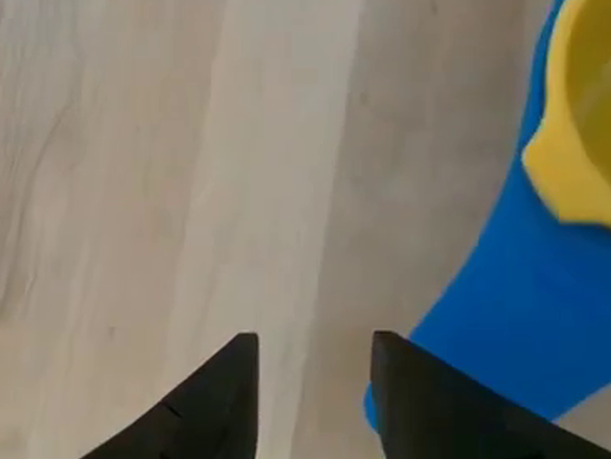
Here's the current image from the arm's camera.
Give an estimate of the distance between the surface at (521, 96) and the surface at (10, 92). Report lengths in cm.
17.5 cm.
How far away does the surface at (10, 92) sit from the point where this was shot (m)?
0.197 m.
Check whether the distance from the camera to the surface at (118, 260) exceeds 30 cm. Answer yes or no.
No.
